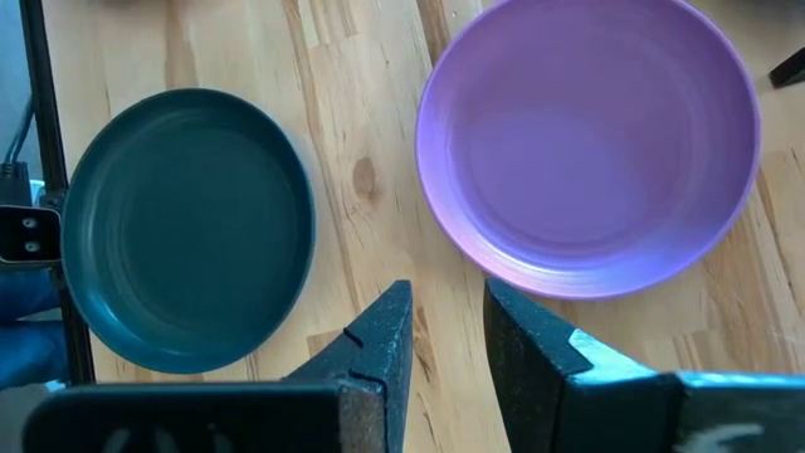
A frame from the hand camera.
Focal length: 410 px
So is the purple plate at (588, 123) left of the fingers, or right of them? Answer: Compared with the jaws, the purple plate is off to the right.
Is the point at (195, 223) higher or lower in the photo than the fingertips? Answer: In the photo, the point at (195, 223) appears higher than the fingertips.
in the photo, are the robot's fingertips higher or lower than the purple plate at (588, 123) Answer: In the photo, the robot's fingertips appear lower than the purple plate at (588, 123).
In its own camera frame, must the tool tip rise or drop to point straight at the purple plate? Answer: As shown by the wrist cam, the gripper reaches the purple plate in aim by moving up.
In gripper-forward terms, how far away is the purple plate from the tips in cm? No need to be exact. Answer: The remaining forward travel before the fingers are even with the purple plate is 18 centimetres.
